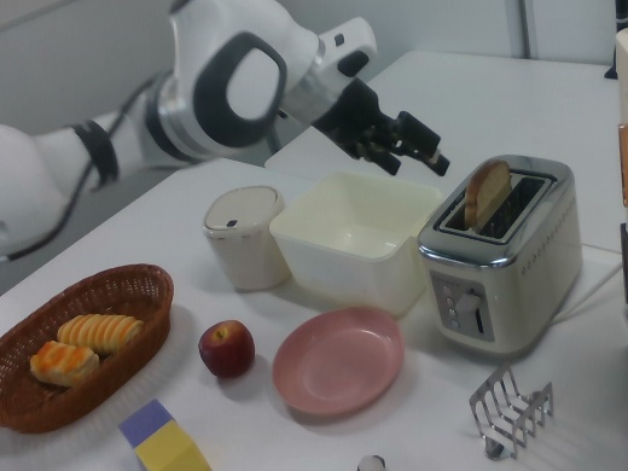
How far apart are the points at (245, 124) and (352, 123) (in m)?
0.153
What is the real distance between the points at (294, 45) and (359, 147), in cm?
17.1
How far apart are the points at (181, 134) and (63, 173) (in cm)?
11.0
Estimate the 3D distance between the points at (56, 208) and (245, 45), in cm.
23.0
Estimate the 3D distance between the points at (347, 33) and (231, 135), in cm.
18.0
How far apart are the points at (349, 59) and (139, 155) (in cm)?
23.3
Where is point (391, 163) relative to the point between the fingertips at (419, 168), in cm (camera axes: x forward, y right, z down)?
2.8, -3.4, -0.7
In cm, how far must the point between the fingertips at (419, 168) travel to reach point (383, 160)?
5.0
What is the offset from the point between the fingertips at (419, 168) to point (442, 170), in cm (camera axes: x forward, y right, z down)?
-4.6, 2.5, 0.4
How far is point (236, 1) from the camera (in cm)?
69.9
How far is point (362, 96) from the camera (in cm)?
80.4
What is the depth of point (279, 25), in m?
0.727
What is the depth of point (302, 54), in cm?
74.6
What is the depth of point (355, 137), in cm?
81.3
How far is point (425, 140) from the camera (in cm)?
84.1
